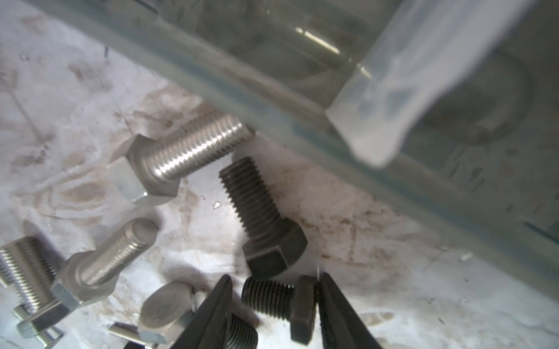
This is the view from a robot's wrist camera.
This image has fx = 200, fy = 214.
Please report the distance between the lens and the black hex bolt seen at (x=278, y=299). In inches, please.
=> 3.4 inches
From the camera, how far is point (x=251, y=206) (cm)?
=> 7.5 centimeters
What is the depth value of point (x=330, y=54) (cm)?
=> 6.7 centimeters
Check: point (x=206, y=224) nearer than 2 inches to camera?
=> Nope
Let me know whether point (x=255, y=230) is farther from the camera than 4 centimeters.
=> Yep
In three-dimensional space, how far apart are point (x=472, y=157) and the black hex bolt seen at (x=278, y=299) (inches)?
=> 3.6 inches
